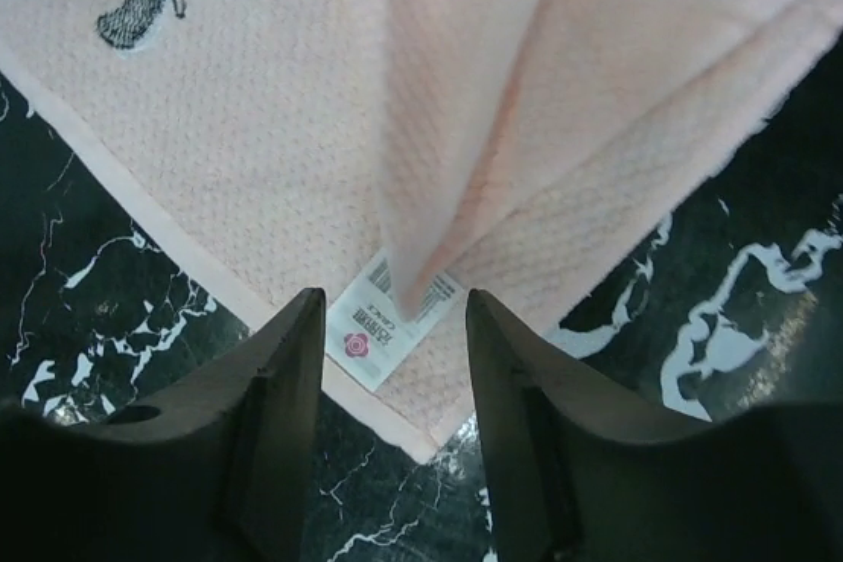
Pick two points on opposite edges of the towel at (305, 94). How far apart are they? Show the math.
Physical size ~ 26.4 cm
Endpoints: (23, 94), (784, 94)
Size in pixels = 784 - 23 = 761 px
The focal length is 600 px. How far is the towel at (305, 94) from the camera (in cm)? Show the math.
Depth = focal length * physical size / size in pixels = 600 * 26.4 / 761 = 20.8 cm
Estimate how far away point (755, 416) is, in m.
0.034
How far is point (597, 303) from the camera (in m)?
0.190
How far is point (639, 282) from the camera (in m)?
0.186
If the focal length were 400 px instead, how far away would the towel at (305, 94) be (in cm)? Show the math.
Depth = focal length * physical size / size in pixels = 400 * 26.4 / 761 = 13.9 cm
